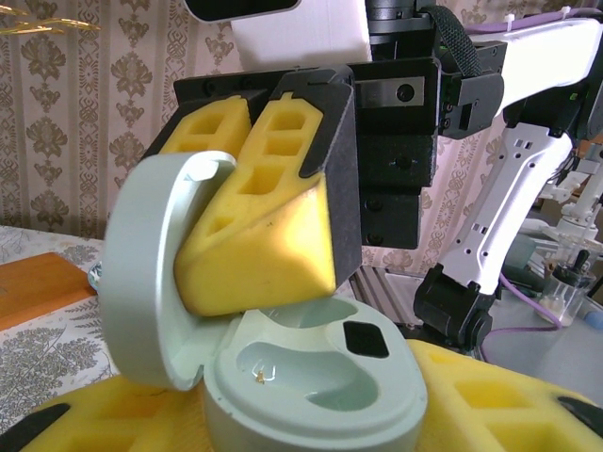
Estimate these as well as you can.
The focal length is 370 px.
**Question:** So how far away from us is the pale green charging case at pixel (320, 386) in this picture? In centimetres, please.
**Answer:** 7.0

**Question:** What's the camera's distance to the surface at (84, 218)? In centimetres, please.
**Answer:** 71.0

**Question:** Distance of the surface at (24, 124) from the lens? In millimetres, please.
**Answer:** 642

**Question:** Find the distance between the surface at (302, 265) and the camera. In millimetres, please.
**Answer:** 85

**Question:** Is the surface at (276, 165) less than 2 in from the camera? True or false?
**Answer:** False.

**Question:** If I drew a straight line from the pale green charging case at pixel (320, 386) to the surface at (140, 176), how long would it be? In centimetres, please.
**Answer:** 5.2

